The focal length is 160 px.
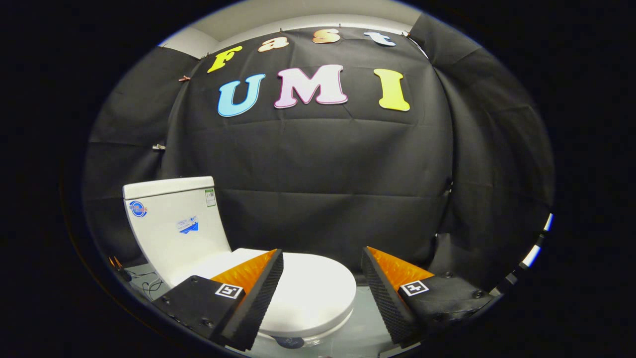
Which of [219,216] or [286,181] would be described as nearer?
[219,216]

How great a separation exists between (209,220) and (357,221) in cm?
62.6

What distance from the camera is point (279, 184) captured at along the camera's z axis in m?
0.733

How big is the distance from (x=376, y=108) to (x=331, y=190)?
49.1 cm

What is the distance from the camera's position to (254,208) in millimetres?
759

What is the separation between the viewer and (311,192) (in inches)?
28.46

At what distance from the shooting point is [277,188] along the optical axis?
0.737 metres

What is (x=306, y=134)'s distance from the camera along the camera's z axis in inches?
27.21

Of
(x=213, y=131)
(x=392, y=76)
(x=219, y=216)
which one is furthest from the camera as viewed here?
(x=213, y=131)

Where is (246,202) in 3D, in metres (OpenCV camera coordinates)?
(-0.397, 0.128, 0.761)

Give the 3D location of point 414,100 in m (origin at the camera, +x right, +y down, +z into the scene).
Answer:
(0.468, -0.475, 0.614)

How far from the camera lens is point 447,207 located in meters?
0.653

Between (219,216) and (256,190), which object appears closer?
(219,216)

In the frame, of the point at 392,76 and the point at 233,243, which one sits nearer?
the point at 392,76

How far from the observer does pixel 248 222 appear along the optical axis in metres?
0.773

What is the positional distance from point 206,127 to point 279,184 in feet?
2.128

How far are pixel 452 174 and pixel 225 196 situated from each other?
48.93 inches

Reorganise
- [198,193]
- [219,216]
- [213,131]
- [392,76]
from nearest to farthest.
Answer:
[198,193] → [219,216] → [392,76] → [213,131]

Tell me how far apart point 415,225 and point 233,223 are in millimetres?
992

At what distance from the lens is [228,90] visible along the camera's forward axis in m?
0.686

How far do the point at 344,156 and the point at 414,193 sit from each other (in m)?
0.390

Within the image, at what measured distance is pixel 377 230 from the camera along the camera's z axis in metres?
0.709

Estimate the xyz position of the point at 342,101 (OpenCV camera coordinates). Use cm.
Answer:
(9.1, -42.6, 65.4)
